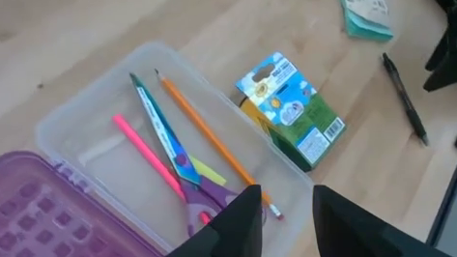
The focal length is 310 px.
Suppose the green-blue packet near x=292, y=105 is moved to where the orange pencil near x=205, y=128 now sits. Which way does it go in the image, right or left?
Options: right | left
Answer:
left
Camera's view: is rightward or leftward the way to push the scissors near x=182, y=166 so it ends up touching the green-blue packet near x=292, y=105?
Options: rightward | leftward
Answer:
rightward
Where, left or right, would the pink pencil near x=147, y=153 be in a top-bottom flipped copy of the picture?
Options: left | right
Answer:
left
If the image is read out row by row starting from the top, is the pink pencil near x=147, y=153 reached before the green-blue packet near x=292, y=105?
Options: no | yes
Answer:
no
